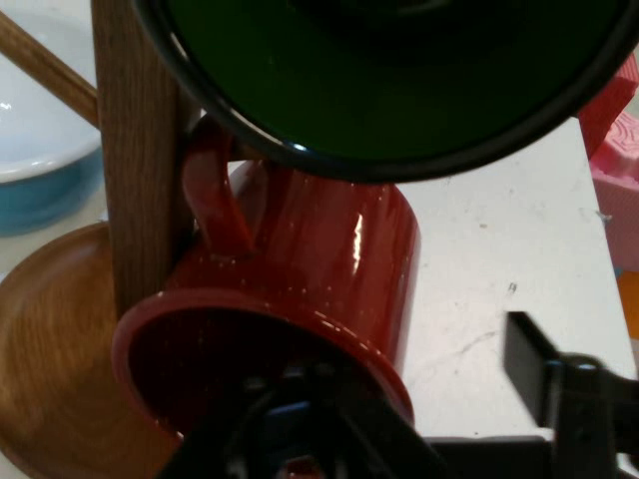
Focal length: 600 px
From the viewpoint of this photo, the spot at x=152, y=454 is 10 inches away.
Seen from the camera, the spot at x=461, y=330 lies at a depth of 13 inches.
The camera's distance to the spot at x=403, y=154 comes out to 5 inches.
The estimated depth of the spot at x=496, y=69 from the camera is 5 inches.
